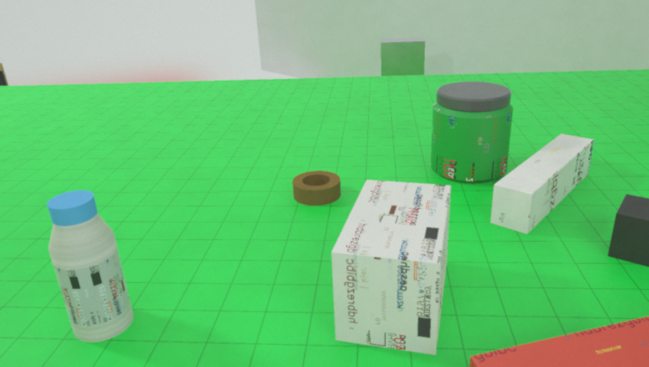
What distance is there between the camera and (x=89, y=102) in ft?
3.39

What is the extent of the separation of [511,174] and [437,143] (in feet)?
0.37

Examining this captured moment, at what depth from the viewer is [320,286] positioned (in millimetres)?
447

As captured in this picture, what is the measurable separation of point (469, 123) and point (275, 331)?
321 mm

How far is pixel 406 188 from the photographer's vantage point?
17.19 inches

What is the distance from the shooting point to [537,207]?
0.51 m

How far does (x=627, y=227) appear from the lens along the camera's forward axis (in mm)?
448

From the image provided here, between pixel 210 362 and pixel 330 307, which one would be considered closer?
pixel 210 362

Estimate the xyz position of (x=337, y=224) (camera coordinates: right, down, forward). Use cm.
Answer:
(1.3, 4.2, 54.3)

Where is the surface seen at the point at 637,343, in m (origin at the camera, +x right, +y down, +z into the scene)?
(0.186, 0.095, 0.317)

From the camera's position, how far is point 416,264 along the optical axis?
0.34 m

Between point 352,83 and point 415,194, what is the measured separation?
0.68 m

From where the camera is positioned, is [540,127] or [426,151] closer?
[426,151]

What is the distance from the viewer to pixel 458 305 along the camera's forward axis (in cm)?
41.5

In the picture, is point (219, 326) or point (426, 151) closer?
point (219, 326)

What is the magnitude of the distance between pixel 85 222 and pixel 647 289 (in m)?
0.43

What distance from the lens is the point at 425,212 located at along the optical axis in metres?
0.40
